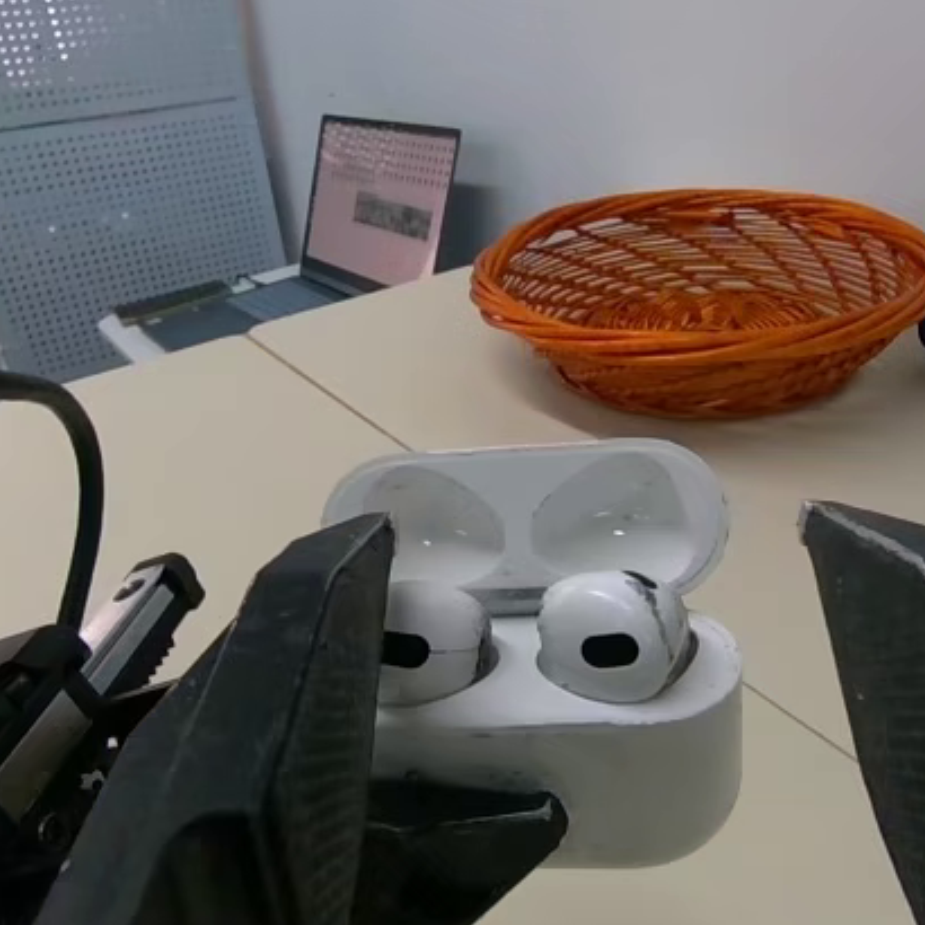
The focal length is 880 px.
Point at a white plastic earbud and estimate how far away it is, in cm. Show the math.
Location: (612, 628)
Edges: (540, 637), (691, 637)
Size in pixels = 691 - 540 = 151 px
True size ≈ 2.2 cm
Distance from the camera = focal length · true size / size in pixels = 880 · 2.2 / 151 = 12.8 cm
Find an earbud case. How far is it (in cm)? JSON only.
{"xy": [492, 524], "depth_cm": 13.9}
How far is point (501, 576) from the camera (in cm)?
13.7
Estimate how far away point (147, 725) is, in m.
0.07
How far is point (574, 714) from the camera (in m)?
0.12
